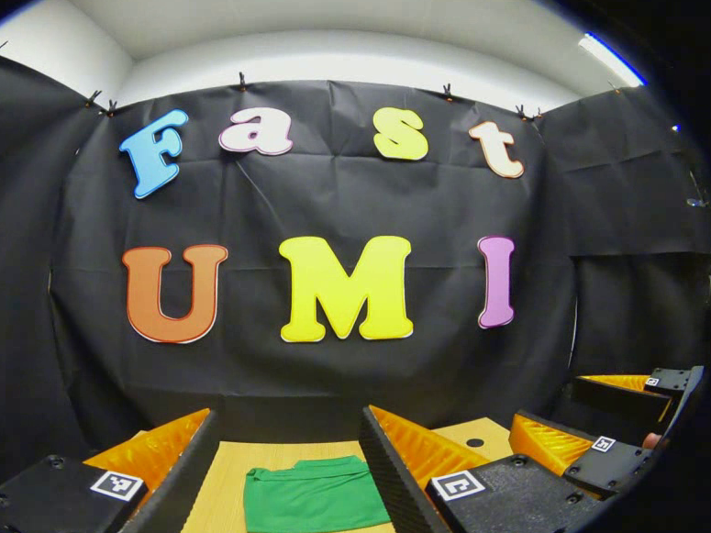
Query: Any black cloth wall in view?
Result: Yes.
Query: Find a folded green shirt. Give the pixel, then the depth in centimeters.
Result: x=314, y=495, 37.8 centimetres
